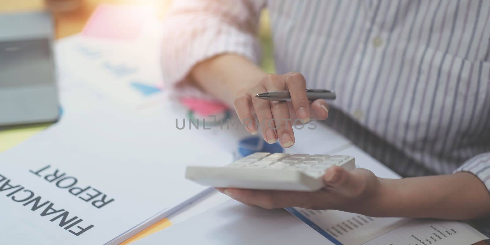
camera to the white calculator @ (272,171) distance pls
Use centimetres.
68 centimeters
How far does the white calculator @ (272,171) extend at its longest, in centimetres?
19 centimeters
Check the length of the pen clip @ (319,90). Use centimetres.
4 centimeters
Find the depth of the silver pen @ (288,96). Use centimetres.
86 centimeters
